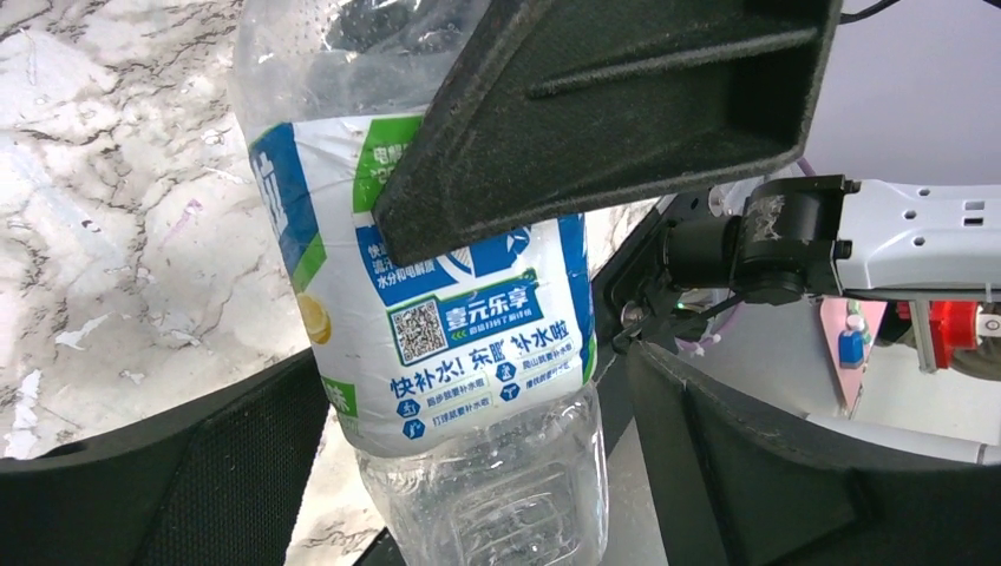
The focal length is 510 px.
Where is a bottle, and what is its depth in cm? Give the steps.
Location: (453, 336)
Endpoints: (303, 320), (583, 229)
Apparent size = √((583 - 303)² + (320 - 229)²) = 294 px
Actual size ≈ 5.9 cm
Distance from the camera = focal length × actual size / apparent size = 510 × 5.9 / 294 = 10.2 cm
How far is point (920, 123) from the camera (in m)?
0.55
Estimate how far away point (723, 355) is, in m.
0.54
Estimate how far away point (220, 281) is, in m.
0.23
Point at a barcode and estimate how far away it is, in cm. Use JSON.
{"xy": [418, 329], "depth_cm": 9.9}
